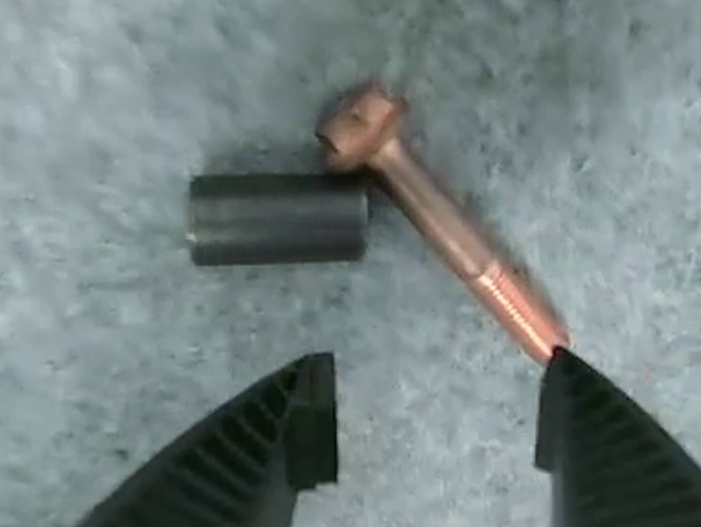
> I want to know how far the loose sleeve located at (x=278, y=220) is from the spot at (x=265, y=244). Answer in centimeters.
0.5
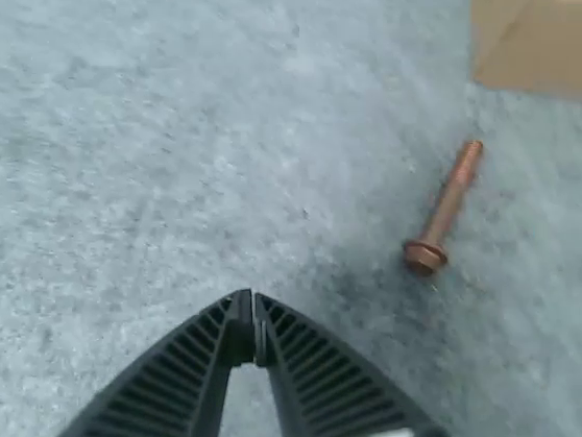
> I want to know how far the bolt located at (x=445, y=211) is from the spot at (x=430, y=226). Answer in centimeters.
1.1
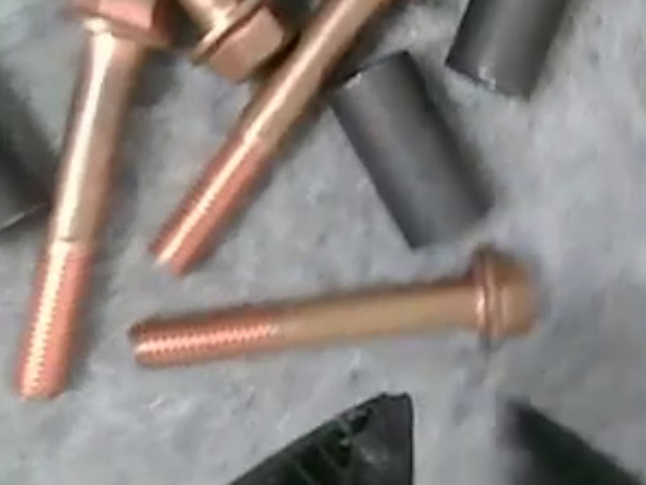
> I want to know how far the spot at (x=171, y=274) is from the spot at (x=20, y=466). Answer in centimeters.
4.5
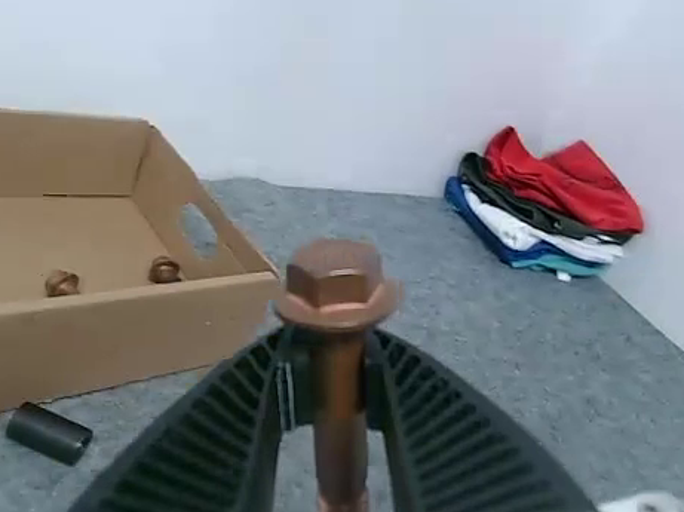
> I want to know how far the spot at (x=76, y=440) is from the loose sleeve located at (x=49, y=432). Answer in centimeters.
1.3
